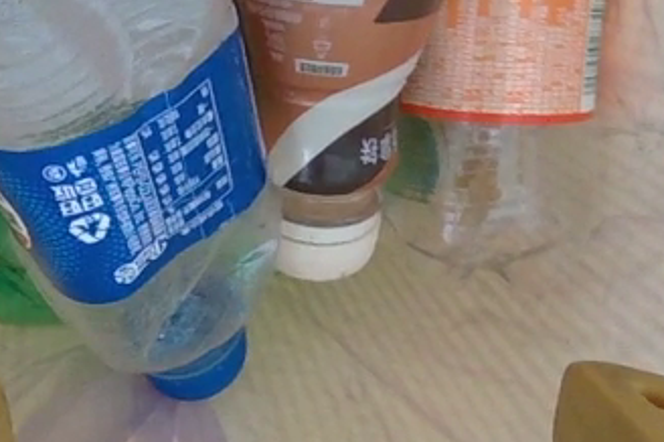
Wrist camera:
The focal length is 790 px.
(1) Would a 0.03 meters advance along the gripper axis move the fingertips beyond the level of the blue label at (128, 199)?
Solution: Nope.
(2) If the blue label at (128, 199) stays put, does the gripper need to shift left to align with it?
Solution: Yep.
